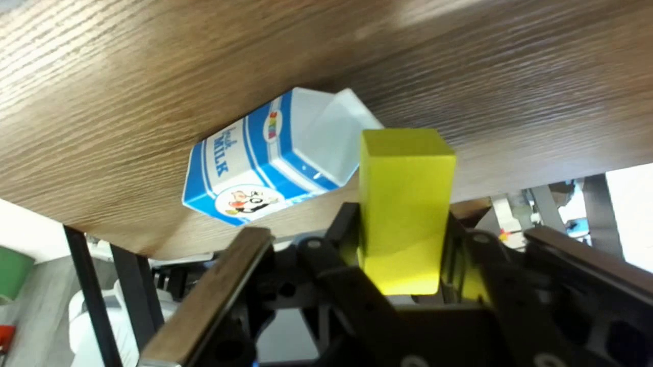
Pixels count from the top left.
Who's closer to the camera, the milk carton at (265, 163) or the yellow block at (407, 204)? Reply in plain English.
The yellow block is in front.
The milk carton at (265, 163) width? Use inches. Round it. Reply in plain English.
Maybe 2 inches.
